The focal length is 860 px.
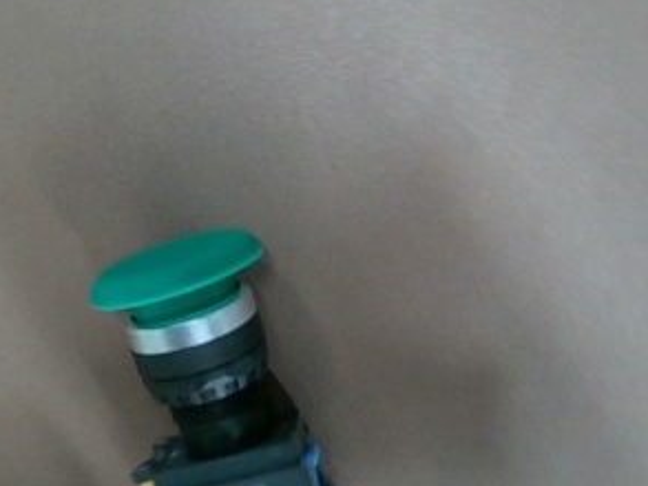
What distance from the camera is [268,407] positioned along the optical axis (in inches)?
7.43

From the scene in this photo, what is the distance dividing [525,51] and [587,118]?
20 millimetres

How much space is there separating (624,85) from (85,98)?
0.123 m

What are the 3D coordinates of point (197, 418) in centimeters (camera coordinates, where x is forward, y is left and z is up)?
(18.0, 2.7, -3.7)

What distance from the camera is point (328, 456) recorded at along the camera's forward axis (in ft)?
0.674

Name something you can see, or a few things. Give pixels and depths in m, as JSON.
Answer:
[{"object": "green button", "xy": [213, 453], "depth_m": 0.183}]

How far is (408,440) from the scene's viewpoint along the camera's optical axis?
0.669 ft

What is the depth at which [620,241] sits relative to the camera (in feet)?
0.645

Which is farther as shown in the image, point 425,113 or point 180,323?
point 425,113

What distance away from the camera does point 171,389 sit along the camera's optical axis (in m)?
0.177

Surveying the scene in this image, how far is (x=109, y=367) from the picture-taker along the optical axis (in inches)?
8.06

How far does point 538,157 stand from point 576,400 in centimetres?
5.6

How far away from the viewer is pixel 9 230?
7.93 inches

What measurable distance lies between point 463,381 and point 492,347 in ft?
0.033

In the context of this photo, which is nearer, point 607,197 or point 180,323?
point 180,323

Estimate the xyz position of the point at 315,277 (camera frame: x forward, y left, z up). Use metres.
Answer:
(0.200, 0.002, -0.008)

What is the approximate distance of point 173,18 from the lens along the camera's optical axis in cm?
19.4
